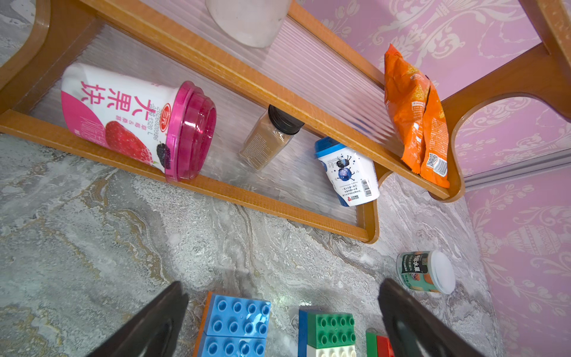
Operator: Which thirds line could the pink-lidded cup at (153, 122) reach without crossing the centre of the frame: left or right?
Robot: left
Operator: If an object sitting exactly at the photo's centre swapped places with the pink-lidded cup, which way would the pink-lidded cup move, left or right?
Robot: right
